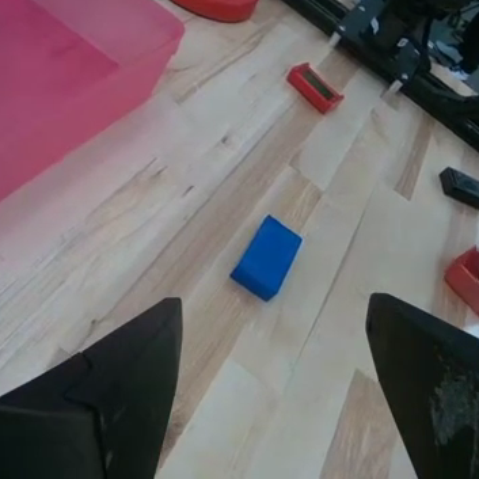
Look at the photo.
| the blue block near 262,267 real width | 0.035 m |
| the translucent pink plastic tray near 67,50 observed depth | 0.380 m |
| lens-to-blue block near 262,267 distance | 0.323 m |
